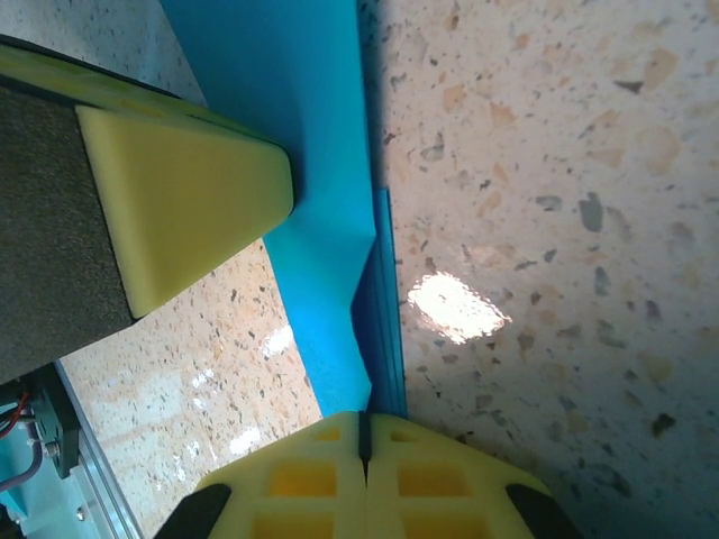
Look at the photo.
### Quick check: how far is the surface at column 176, row 131 from the surface at column 420, row 340?
5.6 centimetres

### Quick check: how far is the surface at column 420, row 25 from the surface at column 408, row 458?
7.0 centimetres

### Quick check: how far is the surface at column 553, row 383 from the surface at column 71, row 73?
10.3 centimetres

### Is the surface at column 553, row 383 out past 10 centimetres from the camera?
no

### I'd like the distance from the camera to the surface at column 420, row 340.
8.3 centimetres

### between the surface at column 408, row 458 and the surface at column 265, row 341 which is further from camera
the surface at column 265, row 341

### Give me the depth of the surface at column 420, row 25.
7.2 centimetres

### How far away from the viewer does the surface at column 71, row 73 sit?
8.4 centimetres

